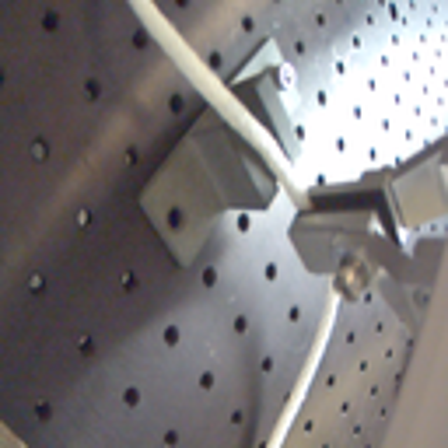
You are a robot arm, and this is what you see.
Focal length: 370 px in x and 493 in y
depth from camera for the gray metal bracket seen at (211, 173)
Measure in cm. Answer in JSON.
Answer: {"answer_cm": 14.6}
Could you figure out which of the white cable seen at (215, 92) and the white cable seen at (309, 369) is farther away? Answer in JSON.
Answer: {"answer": "white cable seen at (309, 369)"}
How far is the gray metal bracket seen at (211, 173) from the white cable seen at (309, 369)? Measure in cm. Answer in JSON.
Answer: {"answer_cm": 8.9}
